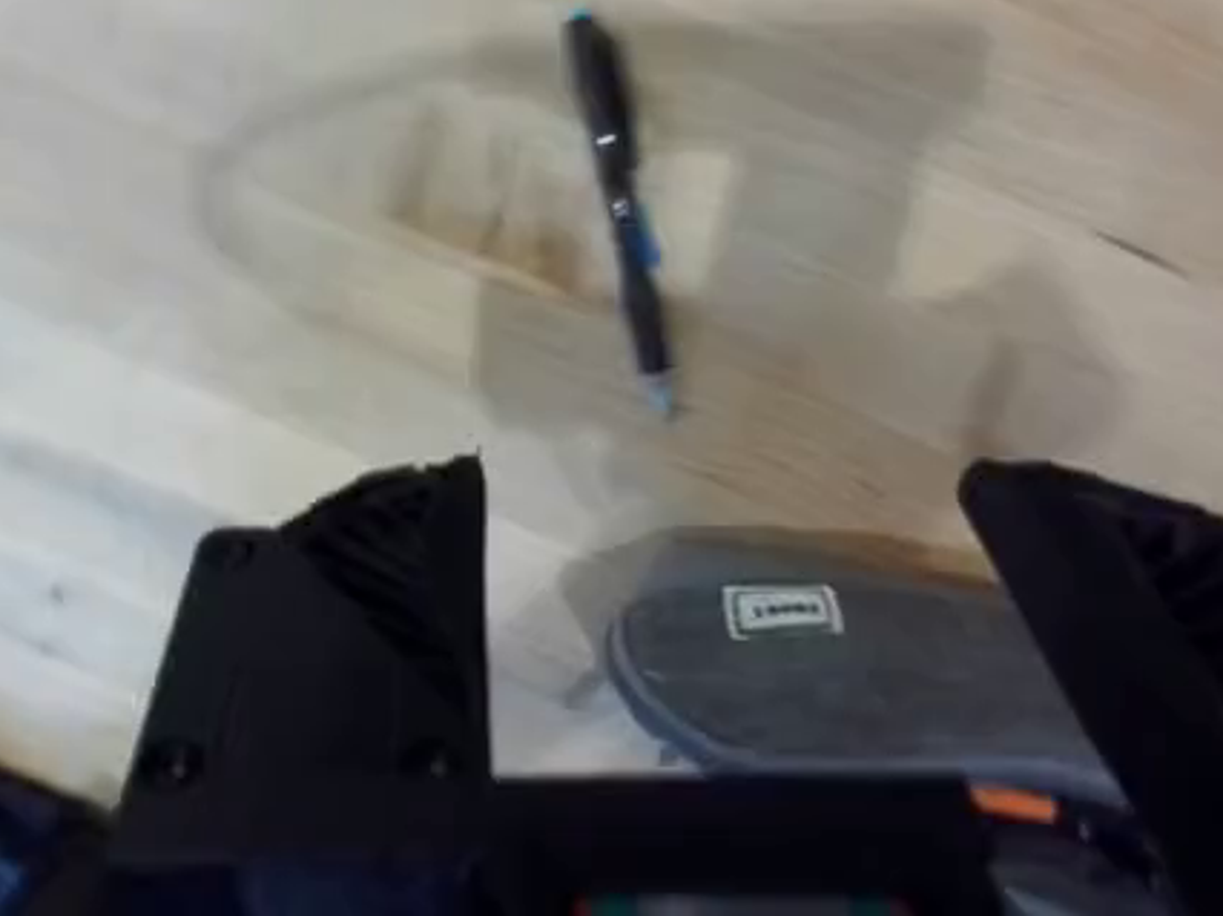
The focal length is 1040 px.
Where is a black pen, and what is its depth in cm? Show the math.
Location: (598, 67)
Edge pixels: (584, 11), (674, 412)
Apparent span = √((674 - 584)² + (412 - 11)²) = 411 px
Physical span ≈ 14.6 cm
Distance = focal length × physical span / apparent span = 1040 × 14.6 / 411 = 36.9 cm
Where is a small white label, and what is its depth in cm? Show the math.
Location: (765, 610)
Edge pixels: (724, 613), (839, 613)
Apparent span = 839 - 724 = 115 px
Physical span ≈ 3.9 cm
Distance = focal length × physical span / apparent span = 1040 × 3.9 / 115 = 35.3 cm
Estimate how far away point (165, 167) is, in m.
0.392
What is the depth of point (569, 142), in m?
0.376
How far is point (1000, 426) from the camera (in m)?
0.382
